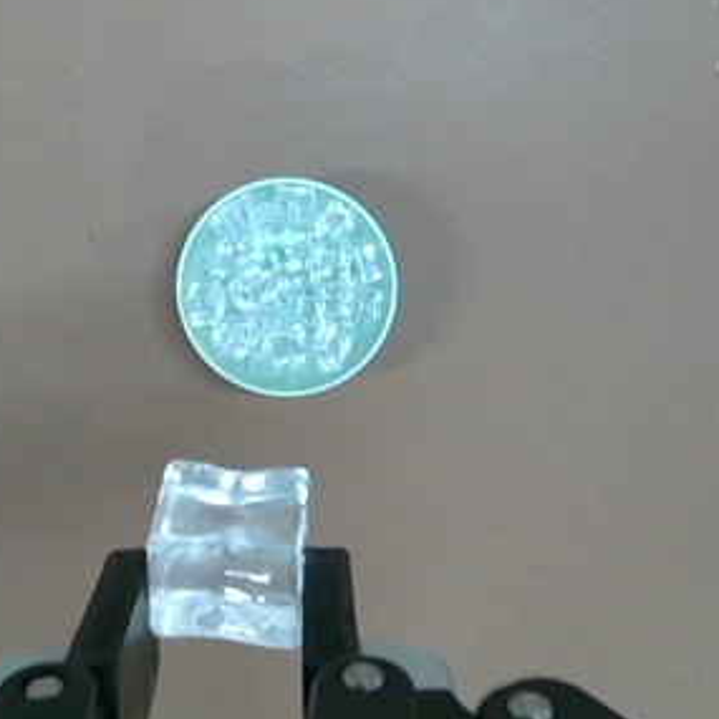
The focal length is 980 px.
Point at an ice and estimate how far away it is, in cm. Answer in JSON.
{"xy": [225, 543], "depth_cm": 15.7}
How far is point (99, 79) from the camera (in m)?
0.64
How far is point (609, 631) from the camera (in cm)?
66.9
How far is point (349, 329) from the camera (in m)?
0.61
